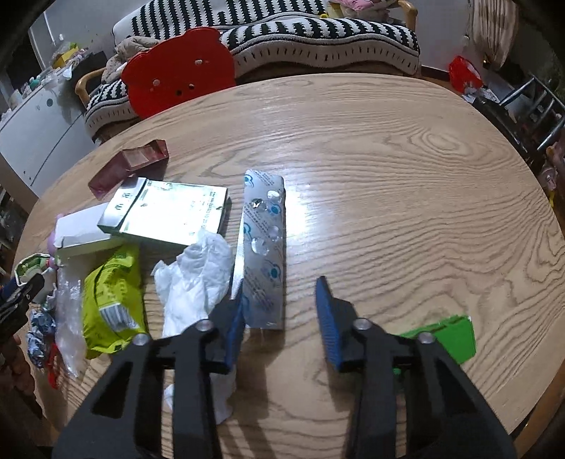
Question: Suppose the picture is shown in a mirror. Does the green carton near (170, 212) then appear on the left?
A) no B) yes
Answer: A

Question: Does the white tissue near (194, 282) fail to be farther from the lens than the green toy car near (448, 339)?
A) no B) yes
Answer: A

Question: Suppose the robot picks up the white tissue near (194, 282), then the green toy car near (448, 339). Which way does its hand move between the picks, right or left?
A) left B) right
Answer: B

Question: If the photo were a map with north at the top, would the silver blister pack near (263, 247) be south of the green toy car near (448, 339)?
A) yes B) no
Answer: B

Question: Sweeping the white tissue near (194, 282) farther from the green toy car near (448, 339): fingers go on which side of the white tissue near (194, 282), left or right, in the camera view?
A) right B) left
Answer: A

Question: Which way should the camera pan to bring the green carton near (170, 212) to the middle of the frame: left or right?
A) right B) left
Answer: B

